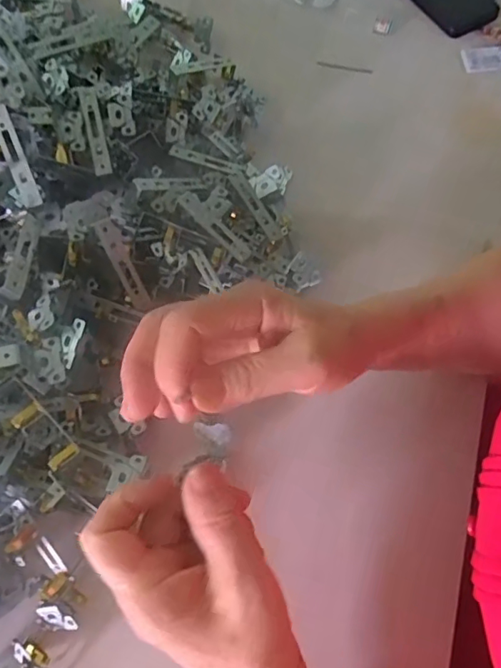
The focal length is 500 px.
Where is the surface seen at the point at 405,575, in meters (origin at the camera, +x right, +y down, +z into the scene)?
(0.115, 0.180, 0.350)

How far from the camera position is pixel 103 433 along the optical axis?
1.197ft

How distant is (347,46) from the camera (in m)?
0.571

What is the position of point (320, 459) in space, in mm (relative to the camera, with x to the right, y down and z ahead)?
(55, 100, 381)

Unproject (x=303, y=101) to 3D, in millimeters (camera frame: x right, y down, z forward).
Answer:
(58, -245, 545)

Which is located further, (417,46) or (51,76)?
(417,46)

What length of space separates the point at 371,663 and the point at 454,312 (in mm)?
245

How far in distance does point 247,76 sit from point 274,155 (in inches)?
4.24

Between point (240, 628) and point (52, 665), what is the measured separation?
0.573 ft

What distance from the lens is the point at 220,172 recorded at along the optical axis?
0.459 m

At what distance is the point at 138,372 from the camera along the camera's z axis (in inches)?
10.36

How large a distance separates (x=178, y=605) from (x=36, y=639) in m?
0.164

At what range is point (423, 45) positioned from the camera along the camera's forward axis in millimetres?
582

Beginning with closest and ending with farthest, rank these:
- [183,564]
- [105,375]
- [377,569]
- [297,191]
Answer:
[183,564] < [377,569] < [105,375] < [297,191]

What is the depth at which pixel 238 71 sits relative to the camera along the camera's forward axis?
536 mm

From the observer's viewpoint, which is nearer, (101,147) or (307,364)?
(307,364)

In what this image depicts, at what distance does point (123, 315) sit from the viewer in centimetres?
41.2

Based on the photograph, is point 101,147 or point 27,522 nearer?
point 27,522

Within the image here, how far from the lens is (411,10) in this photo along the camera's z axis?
1.998 feet

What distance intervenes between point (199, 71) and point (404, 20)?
0.901 ft

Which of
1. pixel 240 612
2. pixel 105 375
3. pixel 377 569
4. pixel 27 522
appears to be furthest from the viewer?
pixel 105 375

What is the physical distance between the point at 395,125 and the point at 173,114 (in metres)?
0.224

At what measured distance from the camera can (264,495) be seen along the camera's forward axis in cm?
37.3
